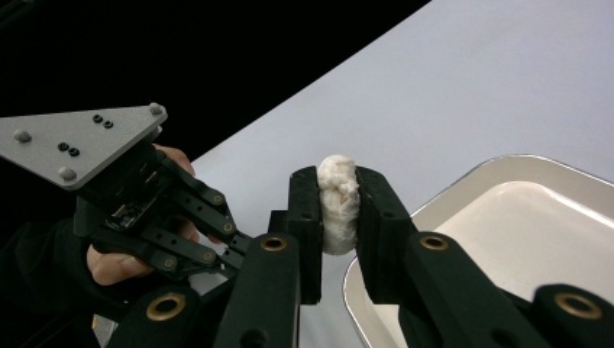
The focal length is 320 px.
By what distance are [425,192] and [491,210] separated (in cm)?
5.0

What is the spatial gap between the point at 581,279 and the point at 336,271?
138 mm

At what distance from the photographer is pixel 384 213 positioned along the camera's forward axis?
78mm

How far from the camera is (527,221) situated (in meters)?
0.186

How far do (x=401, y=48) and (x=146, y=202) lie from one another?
0.387 meters

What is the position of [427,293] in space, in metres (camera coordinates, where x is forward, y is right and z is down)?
(0.060, 0.023, 0.023)

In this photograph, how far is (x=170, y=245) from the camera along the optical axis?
0.639 ft

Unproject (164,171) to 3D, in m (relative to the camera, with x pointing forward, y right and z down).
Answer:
(0.210, -0.095, -0.001)

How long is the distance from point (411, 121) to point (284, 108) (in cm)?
23.1

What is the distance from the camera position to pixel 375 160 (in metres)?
0.298

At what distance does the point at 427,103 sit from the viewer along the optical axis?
12.58 inches

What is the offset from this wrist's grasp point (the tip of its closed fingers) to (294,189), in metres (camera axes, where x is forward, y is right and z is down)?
(-0.019, -0.012, -0.002)

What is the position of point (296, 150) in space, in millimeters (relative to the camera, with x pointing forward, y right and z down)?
(383, -12, -29)

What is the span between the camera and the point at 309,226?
77 millimetres

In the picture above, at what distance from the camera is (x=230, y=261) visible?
0.199 metres

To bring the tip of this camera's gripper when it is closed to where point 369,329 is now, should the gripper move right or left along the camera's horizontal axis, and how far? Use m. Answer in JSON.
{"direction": "right", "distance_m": 0.028}

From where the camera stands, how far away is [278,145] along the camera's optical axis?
412 mm

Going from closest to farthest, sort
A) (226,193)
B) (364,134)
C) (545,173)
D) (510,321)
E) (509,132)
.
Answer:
(510,321) → (545,173) → (509,132) → (364,134) → (226,193)

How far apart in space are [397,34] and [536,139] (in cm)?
32.3

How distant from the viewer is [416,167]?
0.265 metres

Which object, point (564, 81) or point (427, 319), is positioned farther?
point (564, 81)

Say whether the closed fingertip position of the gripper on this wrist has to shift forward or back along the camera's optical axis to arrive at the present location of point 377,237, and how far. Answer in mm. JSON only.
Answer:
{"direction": "back", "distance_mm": 34}

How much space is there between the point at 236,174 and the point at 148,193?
0.684 ft

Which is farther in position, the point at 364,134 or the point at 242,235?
the point at 364,134

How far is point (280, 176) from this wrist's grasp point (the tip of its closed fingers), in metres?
0.249

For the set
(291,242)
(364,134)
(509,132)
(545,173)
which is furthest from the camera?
(364,134)

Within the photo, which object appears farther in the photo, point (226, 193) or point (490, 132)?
point (226, 193)
